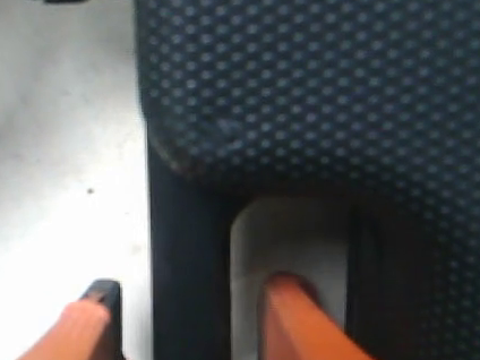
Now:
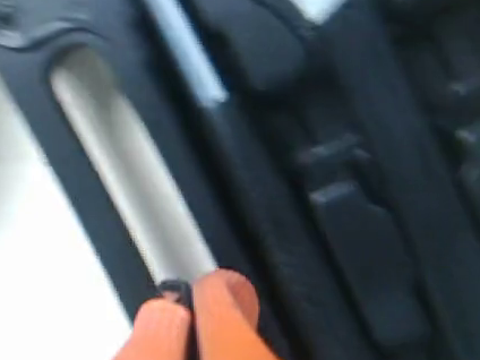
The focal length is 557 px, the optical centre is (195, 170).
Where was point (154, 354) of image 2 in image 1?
on the gripper
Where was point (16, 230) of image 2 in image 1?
[26, 274]
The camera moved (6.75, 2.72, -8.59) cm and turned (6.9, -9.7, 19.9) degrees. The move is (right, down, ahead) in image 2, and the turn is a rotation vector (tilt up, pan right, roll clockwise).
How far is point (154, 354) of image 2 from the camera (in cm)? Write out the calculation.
Match in image 1: it moves with the camera, so can't triangulate
Estimated depth ≈ 8.5 cm
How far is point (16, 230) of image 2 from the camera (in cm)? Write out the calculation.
Match in image 1: (26, 274)
Lens distortion: small
Corrected for the turn = (26, 274) rotated by (-6.9, 9.7, -19.9) degrees = (176, 376)
Disparity in x = 176 - 16 = 160 px
Pixels from centre = 176 - 195 = -19 px
Depth = (focal length * move right - pixels from centre * move ahead) / disparity = (557 * 6.75 - (-19) * (-8.59)) / 160 = (3759.75 - 163.21) / 160 = 3596.54 / 160 = 22.5 cm
